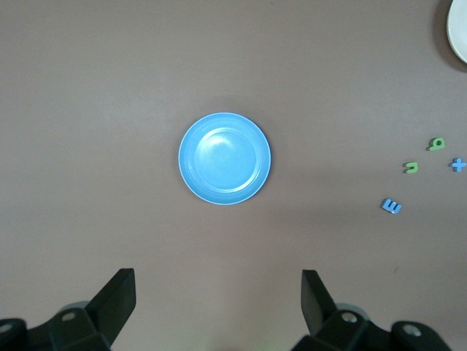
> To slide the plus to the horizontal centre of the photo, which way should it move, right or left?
Left
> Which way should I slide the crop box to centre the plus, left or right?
Right
